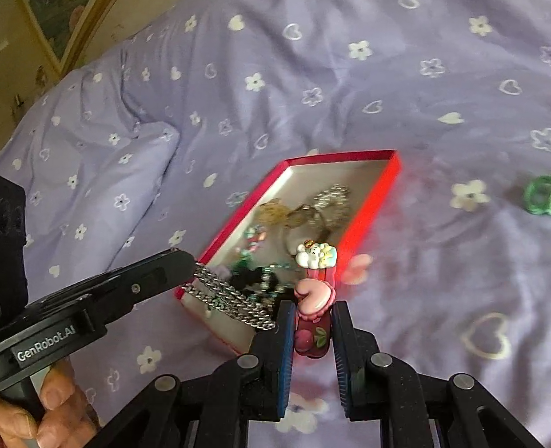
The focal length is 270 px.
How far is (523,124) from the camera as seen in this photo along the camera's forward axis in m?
0.225

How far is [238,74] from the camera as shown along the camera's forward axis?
1.825ft

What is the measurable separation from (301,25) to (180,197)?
46.8cm

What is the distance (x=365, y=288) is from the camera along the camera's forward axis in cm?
23.0

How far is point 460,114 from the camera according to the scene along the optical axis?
0.301 m

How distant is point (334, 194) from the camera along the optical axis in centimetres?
34.1

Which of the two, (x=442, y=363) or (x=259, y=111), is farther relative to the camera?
(x=259, y=111)

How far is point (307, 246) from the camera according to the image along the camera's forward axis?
140mm

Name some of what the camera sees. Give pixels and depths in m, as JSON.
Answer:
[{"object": "clip", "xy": [312, 310], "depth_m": 0.114}]

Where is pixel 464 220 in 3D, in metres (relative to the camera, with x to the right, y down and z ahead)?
(0.175, -0.005, 0.212)

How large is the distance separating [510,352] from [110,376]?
48.7 cm

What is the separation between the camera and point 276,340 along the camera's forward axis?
0.296 ft

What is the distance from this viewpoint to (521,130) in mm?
223

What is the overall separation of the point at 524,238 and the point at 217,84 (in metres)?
0.667

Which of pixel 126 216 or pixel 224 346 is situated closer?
pixel 224 346

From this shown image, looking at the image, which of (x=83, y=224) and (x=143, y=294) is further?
(x=83, y=224)

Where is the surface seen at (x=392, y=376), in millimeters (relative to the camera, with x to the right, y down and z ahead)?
(32, 44, 64)

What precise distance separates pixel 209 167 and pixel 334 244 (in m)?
0.445
